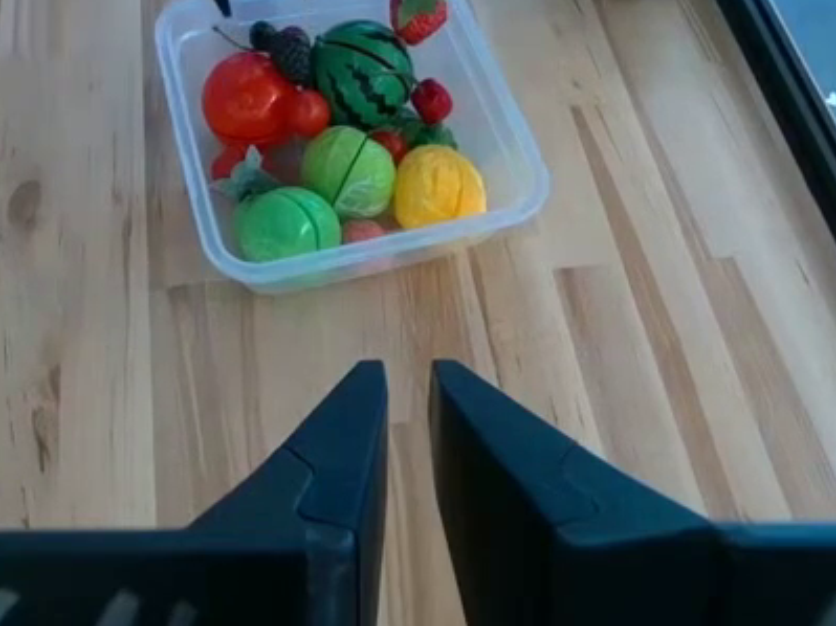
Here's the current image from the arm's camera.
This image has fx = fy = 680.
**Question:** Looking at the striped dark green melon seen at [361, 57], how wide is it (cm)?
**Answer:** I'd put it at 5.6cm.

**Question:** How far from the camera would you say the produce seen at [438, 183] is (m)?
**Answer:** Somewhere near 0.373m.

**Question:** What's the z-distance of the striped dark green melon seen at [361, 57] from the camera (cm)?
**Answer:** I'd estimate 37.9cm.

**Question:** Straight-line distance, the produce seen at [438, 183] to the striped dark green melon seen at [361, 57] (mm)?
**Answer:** Close to 83mm.

